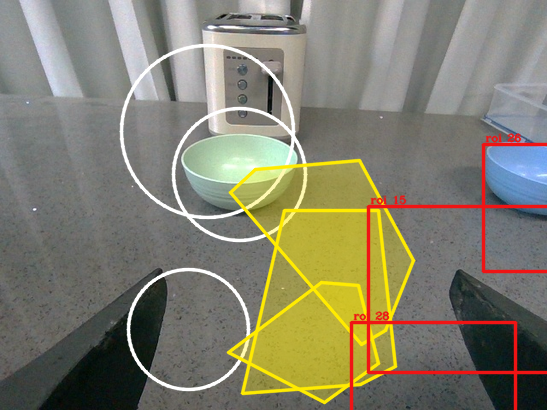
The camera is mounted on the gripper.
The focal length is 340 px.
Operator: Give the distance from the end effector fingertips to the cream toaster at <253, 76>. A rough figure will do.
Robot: 446 millimeters
